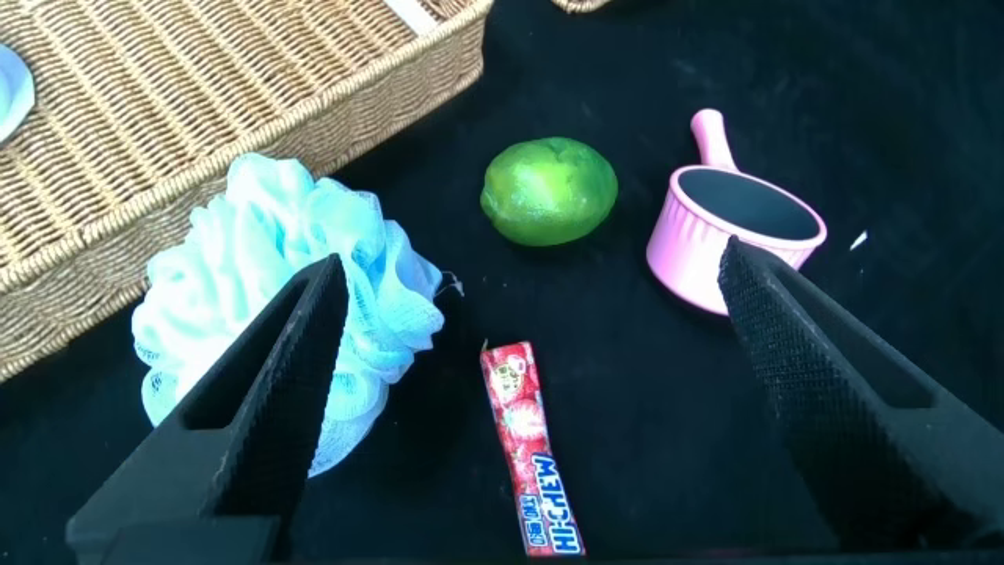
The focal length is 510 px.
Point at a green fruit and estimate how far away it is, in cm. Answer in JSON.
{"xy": [549, 195], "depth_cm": 28.0}
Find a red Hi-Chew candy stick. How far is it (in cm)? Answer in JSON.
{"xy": [552, 539], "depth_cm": 25.5}
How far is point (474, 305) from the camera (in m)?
0.31
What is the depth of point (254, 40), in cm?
34.8
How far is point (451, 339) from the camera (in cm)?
30.2
